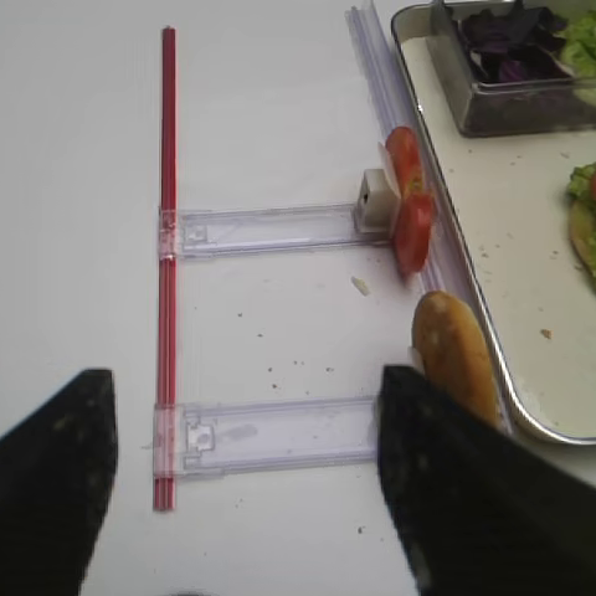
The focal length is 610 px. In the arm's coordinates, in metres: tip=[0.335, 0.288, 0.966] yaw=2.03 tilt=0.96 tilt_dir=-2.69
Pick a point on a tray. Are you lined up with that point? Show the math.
Tray: pixel (570, 379)
Going straight down, the gripper lands at: (240, 565)
Error right in the image ≈ 0.186 m
Error up in the image ≈ 0.092 m
Image right, in the arm's axes = (cos(yaw), sin(yaw)) = (cos(2.03), sin(2.03)) = (-0.443, 0.896)
Image up, in the arm's axes = (-sin(yaw), cos(yaw)) = (-0.896, -0.443)
Move = error right · image right + error up · image up = 0.186 · (-0.443, 0.896) + 0.092 · (-0.896, -0.443) = (-0.165, 0.126) m
Goal = tip + move = (0.335, 0.288) + (-0.165, 0.126) = (0.170, 0.414) m
Length of the move = √((-0.165)² + 0.126²) = 0.208 m
Lined up (within 0.02 m)? 0.208 ≥ 0.02, so no
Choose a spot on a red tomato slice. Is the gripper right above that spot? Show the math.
Red tomato slice: pixel (415, 216)
Going straight down, the gripper lands at: (240, 565)
Error right in the image ≈ 0.100 m
Error up in the image ≈ 0.170 m
Image right, in the arm's axes = (cos(yaw), sin(yaw)) = (cos(2.03), sin(2.03)) = (-0.443, 0.896)
Image up, in the arm's axes = (-sin(yaw), cos(yaw)) = (-0.896, -0.443)
Move = error right · image right + error up · image up = 0.100 · (-0.443, 0.896) + 0.170 · (-0.896, -0.443) = (-0.197, 0.014) m
Goal = tip + move = (0.335, 0.288) + (-0.197, 0.014) = (0.138, 0.302) m
Length of the move = √((-0.197)² + 0.014²) = 0.197 m
Lined up (within 0.02 m)? 0.197 ≥ 0.02, so no
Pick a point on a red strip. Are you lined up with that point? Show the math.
Red strip: pixel (167, 286)
Going straight down, the gripper lands at: (240, 565)
Error right in the image ≈ -0.046 m
Error up in the image ≈ 0.160 m
Image right, in the arm's axes = (cos(yaw), sin(yaw)) = (cos(2.03), sin(2.03)) = (-0.443, 0.896)
Image up, in the arm's axes = (-sin(yaw), cos(yaw)) = (-0.896, -0.443)
Move = error right · image right + error up · image up = -0.046 · (-0.443, 0.896) + 0.160 · (-0.896, -0.443) = (-0.123, -0.112) m
Goal = tip + move = (0.335, 0.288) + (-0.123, -0.112) = (0.212, 0.176) m
Length of the move = √((-0.123)² + (-0.112)²) = 0.166 m
Lined up (within 0.02 m)? 0.166 ≥ 0.02, so no
